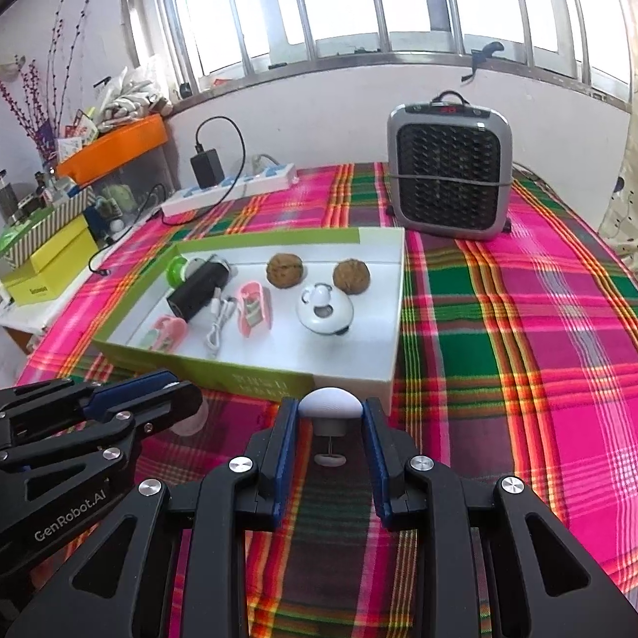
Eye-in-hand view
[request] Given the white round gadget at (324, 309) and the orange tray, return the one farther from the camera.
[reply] orange tray
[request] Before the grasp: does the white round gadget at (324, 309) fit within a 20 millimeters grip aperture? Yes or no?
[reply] no
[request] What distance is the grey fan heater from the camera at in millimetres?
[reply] 211
